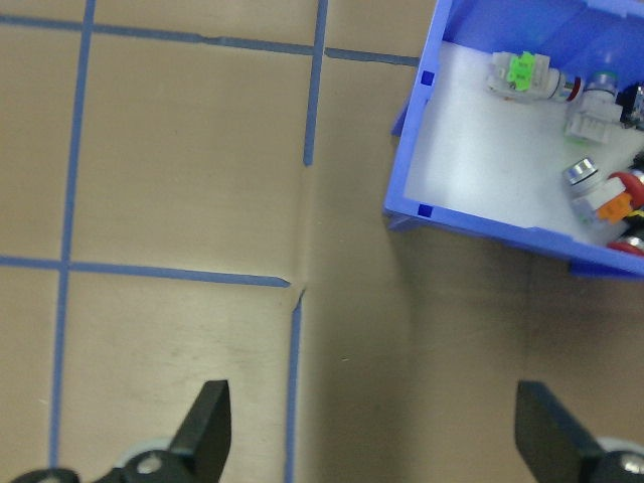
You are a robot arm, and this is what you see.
### How far apart, point to point, are point (304, 384) and point (202, 165) (inches)?
9.9

### How far apart, point to point, are point (561, 365) and point (340, 437) (inches)?
9.4

### How far apart, point to point, are point (79, 404) and point (289, 103) (inches)?
15.0

### How far off is point (289, 103) from whoever took this picture (inches)?
19.2

